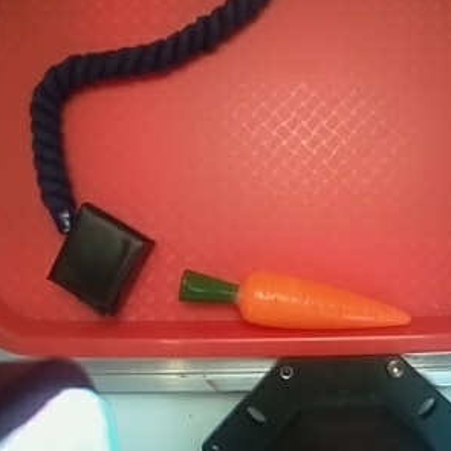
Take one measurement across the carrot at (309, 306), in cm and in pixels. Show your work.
Physical size ≈ 11.9 cm
Opposite edges: (180, 283), (404, 324)
Apparent size = √((404 - 180)² + (324 - 283)²) = 228 px
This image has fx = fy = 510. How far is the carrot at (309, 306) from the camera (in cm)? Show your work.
Distance = focal length · physical size / apparent size = 510 · 11.9 / 228 = 26.6 cm
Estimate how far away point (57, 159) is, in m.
0.27
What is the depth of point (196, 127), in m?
0.28
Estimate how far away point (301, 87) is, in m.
0.28
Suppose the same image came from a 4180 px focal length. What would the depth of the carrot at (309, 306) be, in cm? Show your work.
Distance = focal length · physical size / apparent size = 4180 · 11.9 / 228 = 218.2 cm
